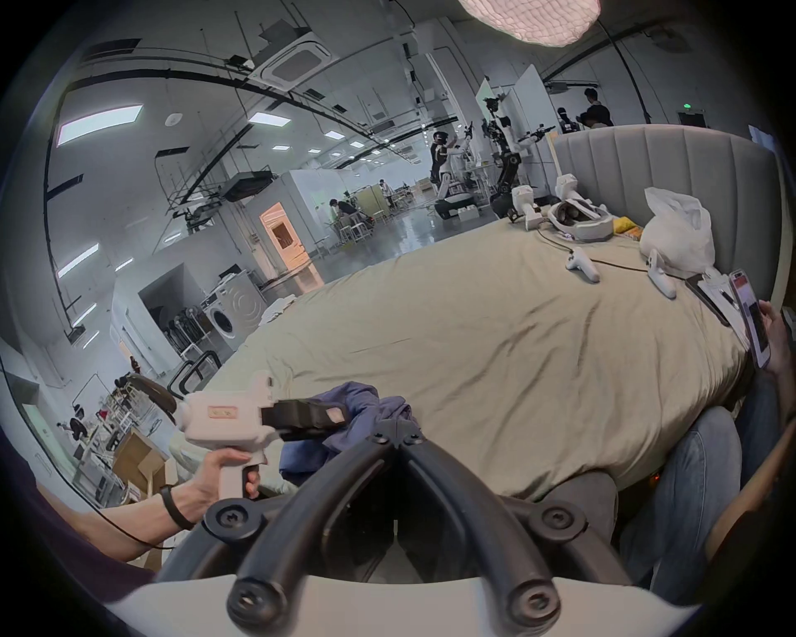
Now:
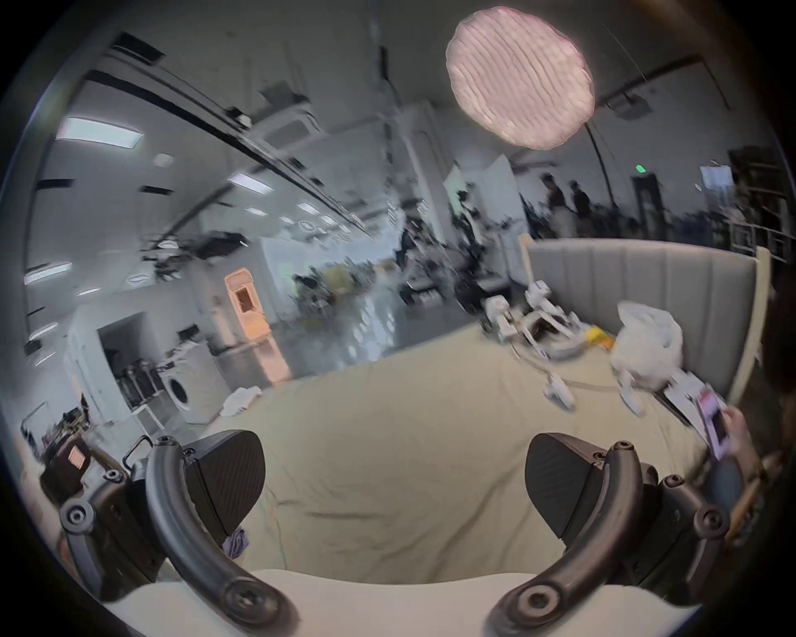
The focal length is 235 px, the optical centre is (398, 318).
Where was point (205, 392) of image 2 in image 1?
[248, 317]
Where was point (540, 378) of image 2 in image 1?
[563, 255]
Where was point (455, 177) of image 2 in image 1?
[484, 89]
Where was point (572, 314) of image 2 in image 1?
[602, 205]
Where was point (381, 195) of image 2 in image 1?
[412, 116]
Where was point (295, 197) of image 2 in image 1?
[319, 126]
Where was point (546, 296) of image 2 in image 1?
[573, 187]
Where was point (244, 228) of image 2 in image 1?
[271, 164]
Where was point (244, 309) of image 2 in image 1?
[282, 244]
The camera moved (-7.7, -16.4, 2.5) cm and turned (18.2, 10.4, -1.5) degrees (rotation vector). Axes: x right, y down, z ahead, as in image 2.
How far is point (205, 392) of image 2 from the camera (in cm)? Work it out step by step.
Same point in image 1: (248, 317)
Lens distortion: too large to triangulate
Estimated depth: about 203.6 cm
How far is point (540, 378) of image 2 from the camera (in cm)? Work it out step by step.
Same point in image 1: (563, 255)
Lens distortion: too large to triangulate
Estimated depth: about 63.7 cm
